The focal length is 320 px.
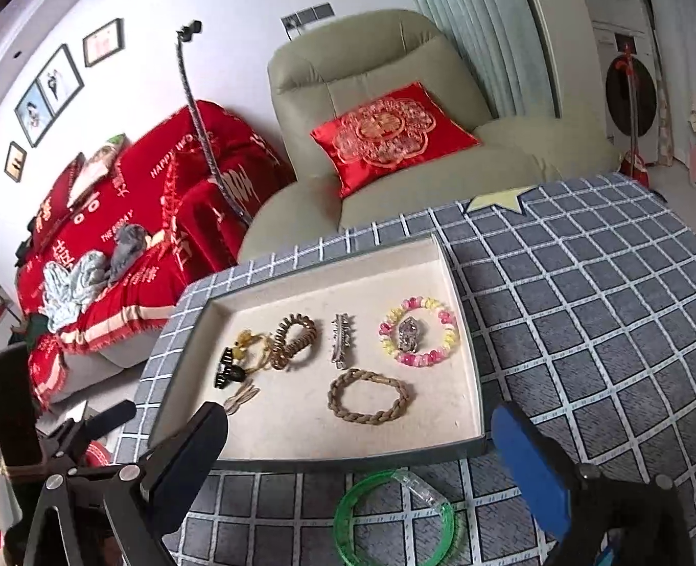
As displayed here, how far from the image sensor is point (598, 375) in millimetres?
164

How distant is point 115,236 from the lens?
52.62 inches

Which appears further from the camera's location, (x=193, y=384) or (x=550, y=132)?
(x=550, y=132)

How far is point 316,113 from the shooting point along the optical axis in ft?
3.384

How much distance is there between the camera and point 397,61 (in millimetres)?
967

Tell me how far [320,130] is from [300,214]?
0.439m

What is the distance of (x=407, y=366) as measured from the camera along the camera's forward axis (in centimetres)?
23.4

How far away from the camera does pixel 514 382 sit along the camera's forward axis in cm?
19.1

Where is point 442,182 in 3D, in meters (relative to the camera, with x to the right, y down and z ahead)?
(0.207, -0.226, 0.653)

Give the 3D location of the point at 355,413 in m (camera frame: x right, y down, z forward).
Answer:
(0.005, 0.094, 0.214)

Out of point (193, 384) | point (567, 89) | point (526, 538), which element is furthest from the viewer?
point (567, 89)

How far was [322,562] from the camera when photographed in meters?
0.141

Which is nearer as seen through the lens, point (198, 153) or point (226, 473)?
point (226, 473)

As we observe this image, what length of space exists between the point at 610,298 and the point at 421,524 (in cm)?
23.5

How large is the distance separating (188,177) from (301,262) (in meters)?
0.775

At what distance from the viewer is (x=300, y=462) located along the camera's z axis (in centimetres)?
17.3

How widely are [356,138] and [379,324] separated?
729 millimetres

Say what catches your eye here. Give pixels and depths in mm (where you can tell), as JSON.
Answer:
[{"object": "tray", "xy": [316, 462], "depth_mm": 170}, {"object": "green bangle", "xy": [393, 524]}]
